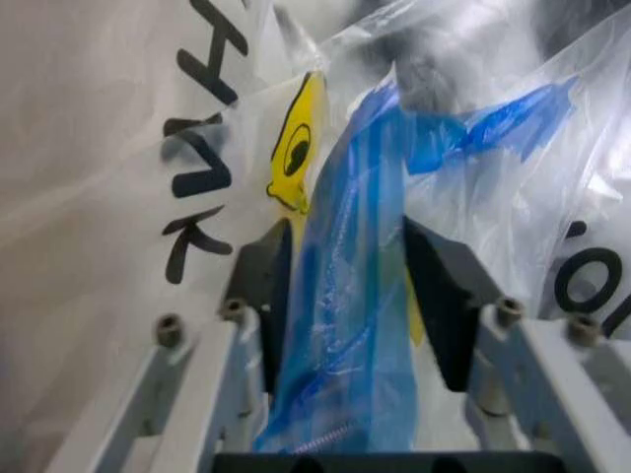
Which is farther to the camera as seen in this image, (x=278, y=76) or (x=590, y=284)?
(x=278, y=76)

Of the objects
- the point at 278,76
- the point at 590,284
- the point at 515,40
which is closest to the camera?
the point at 590,284

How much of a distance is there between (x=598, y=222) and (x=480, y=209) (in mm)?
53

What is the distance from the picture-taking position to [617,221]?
150 millimetres

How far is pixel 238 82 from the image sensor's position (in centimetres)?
25.8

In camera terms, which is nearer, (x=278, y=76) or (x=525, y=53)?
(x=525, y=53)

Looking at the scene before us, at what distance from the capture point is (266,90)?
25.1 cm

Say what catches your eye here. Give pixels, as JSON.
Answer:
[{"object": "bag", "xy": [350, 325]}]

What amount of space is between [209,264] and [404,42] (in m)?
0.199

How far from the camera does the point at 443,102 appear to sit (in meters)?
0.206

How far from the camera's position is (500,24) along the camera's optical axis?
0.191m

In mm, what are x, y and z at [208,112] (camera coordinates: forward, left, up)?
(269, 88, 80)

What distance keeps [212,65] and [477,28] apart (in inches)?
7.72

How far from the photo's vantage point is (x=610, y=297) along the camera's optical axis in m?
0.138

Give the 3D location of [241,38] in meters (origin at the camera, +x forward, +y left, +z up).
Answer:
(0.250, 0.057, 0.117)

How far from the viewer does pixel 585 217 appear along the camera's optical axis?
16.3 cm

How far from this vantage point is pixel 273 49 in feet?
0.795

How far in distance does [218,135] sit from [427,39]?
166 mm
